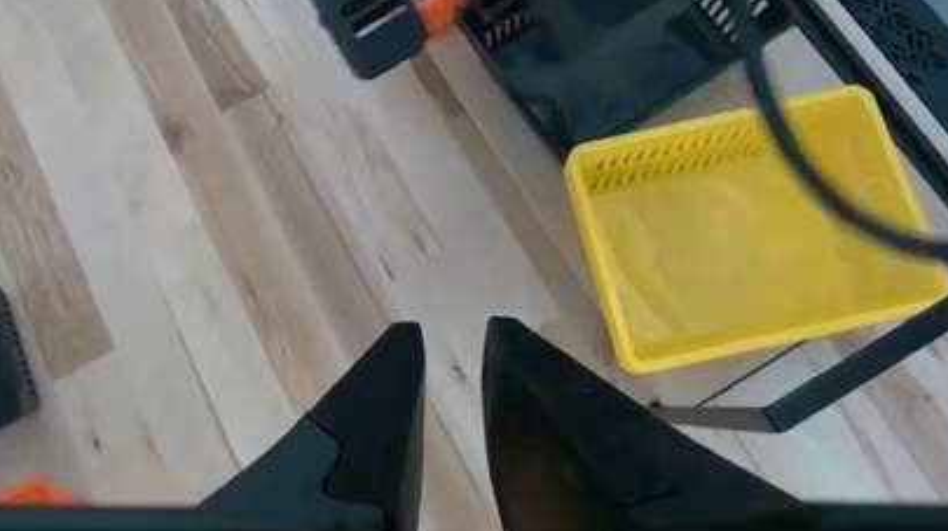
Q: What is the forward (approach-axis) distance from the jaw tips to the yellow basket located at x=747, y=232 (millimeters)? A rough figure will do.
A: 291 millimeters.
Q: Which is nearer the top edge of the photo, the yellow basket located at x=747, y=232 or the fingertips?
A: The yellow basket located at x=747, y=232.
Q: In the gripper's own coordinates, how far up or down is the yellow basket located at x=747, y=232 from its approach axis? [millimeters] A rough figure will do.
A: 96 millimeters down.
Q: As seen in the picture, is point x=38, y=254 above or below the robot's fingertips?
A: Above.
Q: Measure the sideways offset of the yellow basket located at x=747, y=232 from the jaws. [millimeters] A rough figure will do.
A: 190 millimeters right.
